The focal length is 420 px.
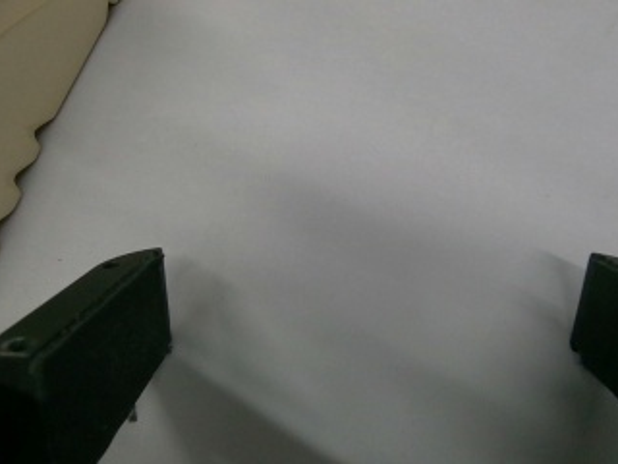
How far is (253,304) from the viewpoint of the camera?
134mm

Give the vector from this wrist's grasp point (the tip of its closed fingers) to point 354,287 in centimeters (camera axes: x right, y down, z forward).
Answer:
(0.0, 1.1, 1.9)

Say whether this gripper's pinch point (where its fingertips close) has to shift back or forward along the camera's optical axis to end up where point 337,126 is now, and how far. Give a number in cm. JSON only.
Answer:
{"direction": "forward", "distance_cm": 3.4}

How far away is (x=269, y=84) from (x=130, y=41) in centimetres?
6.4

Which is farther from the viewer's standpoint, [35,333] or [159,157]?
[159,157]

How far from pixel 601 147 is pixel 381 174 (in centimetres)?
7.0

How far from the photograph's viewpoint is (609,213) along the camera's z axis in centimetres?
12.3

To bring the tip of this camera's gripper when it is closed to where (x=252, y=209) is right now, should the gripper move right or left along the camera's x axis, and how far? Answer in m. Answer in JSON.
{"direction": "left", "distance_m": 0.033}

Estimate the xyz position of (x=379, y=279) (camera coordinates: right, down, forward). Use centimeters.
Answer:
(2.2, 1.5, 13.0)

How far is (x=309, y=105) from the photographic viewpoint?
0.491ft

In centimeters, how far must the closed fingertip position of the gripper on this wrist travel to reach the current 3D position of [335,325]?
2.8

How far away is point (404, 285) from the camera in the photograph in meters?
0.128

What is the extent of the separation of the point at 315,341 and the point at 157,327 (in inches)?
2.06

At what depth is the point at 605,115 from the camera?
13.2cm

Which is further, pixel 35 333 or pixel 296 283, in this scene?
pixel 296 283

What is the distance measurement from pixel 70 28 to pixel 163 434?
14.8 centimetres

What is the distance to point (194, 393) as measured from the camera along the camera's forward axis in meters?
0.121

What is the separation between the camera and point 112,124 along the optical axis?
162 mm

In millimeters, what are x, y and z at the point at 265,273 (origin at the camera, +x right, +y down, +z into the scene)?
(-14, 13, 136)

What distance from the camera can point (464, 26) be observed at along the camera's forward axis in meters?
0.149

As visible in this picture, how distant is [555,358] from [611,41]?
113 millimetres

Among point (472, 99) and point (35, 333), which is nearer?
point (35, 333)

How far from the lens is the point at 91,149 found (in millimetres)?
160

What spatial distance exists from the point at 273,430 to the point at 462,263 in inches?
2.96

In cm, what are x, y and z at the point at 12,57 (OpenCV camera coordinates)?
(-10.1, -6.0, 14.7)
